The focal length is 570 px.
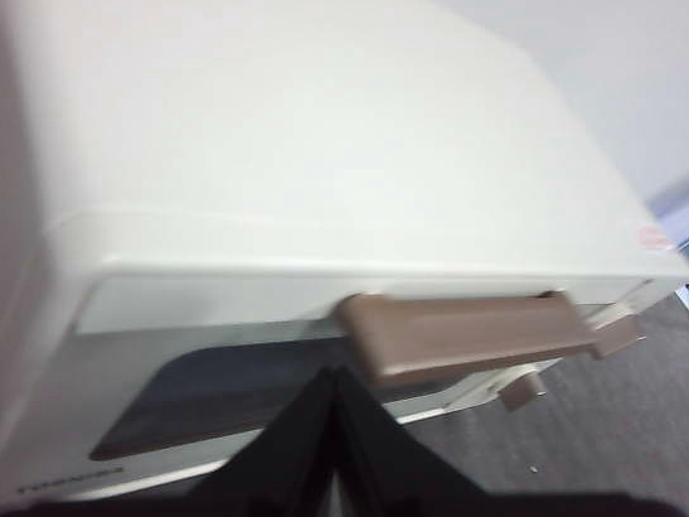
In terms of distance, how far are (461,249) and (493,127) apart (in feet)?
0.39

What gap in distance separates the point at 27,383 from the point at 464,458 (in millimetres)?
374

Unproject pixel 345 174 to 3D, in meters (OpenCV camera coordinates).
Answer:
(0.000, -0.028, 0.189)

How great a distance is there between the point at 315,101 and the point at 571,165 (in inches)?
7.55

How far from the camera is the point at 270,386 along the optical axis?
0.22m

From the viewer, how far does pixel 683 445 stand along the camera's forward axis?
66.5 cm

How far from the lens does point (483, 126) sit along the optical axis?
29.2 centimetres

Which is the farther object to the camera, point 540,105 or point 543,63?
point 543,63

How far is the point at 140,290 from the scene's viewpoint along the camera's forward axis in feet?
0.42

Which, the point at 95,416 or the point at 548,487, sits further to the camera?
the point at 548,487

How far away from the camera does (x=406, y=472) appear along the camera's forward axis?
0.273 ft

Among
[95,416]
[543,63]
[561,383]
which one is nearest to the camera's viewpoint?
[95,416]

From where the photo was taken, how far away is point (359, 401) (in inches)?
4.32

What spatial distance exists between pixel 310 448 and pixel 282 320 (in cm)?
8.3

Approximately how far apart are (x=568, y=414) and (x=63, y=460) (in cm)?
49.5

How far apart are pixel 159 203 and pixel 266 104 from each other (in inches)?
2.69

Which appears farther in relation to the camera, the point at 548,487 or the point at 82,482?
the point at 548,487

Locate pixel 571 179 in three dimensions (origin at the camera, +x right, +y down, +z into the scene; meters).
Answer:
(0.125, -0.043, 0.320)

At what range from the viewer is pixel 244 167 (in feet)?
0.53

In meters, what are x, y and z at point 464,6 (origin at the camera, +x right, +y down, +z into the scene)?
(0.123, -0.259, 0.601)

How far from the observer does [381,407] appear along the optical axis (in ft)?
0.35

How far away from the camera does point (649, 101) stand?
2.954 ft

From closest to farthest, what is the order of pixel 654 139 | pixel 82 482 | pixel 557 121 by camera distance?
1. pixel 82 482
2. pixel 557 121
3. pixel 654 139
